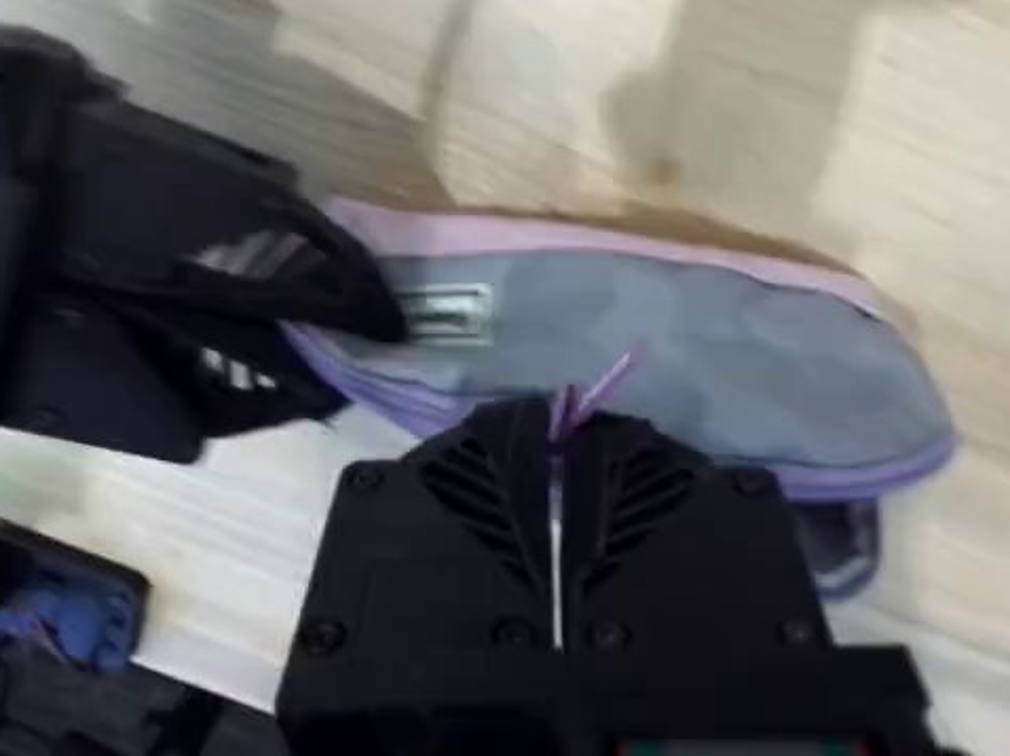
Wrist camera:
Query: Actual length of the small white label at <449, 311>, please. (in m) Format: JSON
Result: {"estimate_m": 0.028}
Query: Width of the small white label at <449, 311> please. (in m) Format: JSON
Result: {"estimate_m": 0.019}
